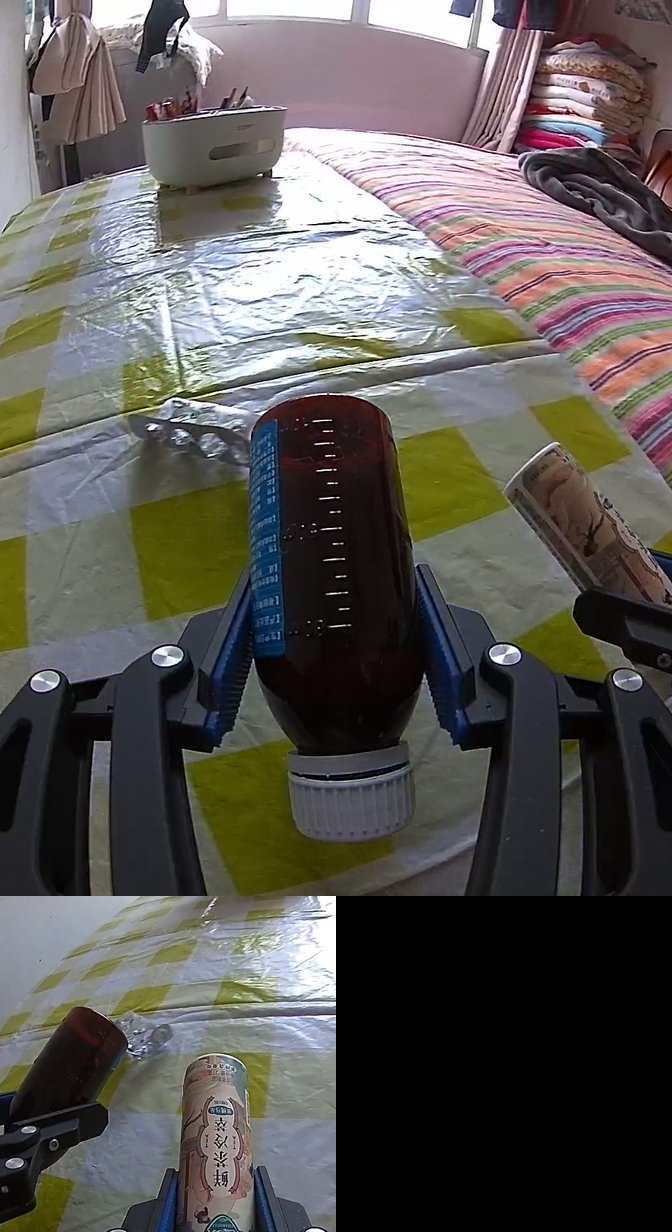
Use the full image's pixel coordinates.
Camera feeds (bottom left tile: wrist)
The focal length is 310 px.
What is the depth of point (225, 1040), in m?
0.233
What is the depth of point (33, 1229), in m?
0.167
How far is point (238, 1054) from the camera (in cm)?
21.9
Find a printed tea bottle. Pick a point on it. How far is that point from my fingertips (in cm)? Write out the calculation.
Where the fingertips would meet: pixel (216, 1189), depth ≈ 12.9 cm
Printed tea bottle: pixel (215, 1157), depth ≈ 10.9 cm
Ahead = object depth - fingertip depth = 10.9 - 12.9 = -2.0 cm
Right of the fingertips ≈ -0.1 cm
Down from the fingertips ≈ -1.8 cm
Straight-line distance = √(ahead² + right² + down²) = √((-2.0)² + (-0.1)² + (-1.8)²) = 2.7 cm
